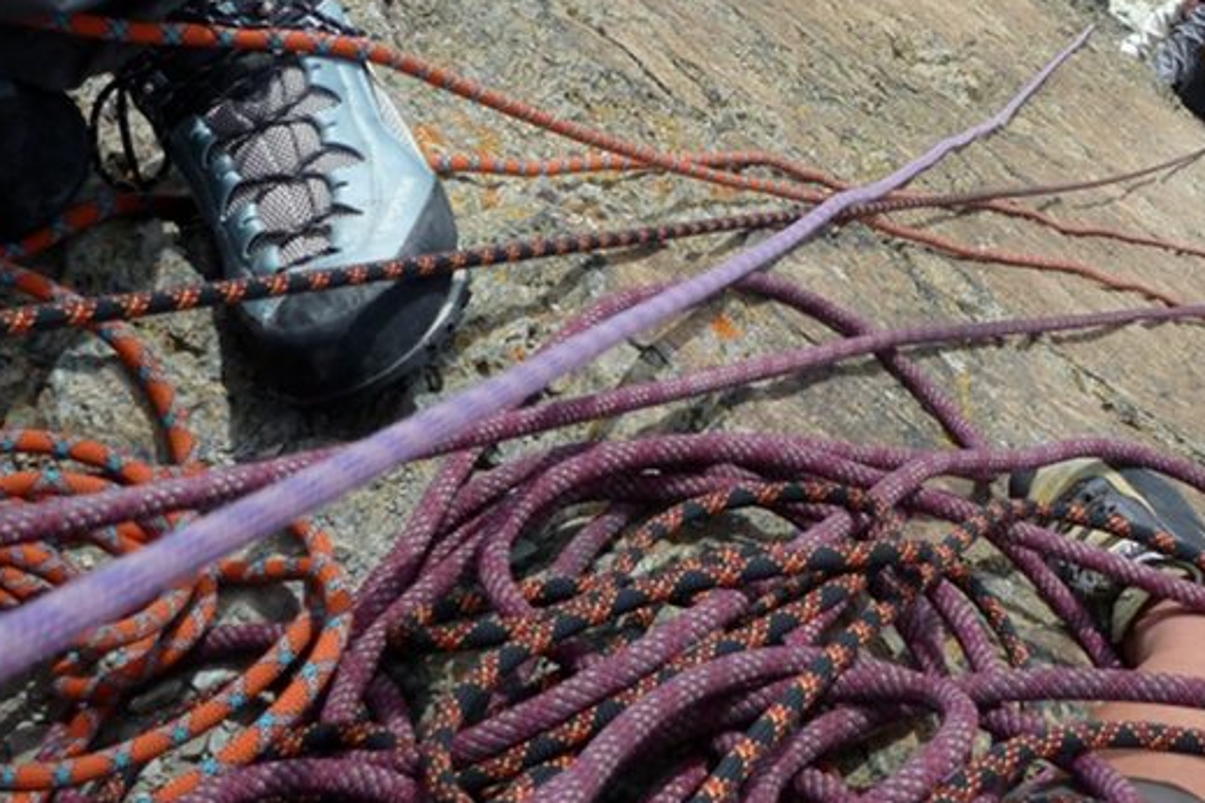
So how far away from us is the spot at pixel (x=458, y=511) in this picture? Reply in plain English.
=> 1.36 m.
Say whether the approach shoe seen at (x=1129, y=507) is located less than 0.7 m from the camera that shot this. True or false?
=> false
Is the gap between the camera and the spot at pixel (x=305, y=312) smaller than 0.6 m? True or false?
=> false
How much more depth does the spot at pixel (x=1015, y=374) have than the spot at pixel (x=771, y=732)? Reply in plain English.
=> Looks like 0.48 m.
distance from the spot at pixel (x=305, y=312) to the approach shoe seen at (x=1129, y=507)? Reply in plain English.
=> It comes to 0.62 m.
